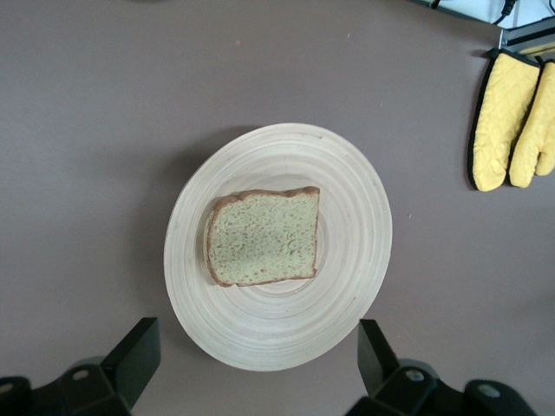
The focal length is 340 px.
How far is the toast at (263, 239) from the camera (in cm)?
40.9
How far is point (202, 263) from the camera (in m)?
0.373
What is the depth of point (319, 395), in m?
0.508
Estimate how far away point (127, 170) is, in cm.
34.8
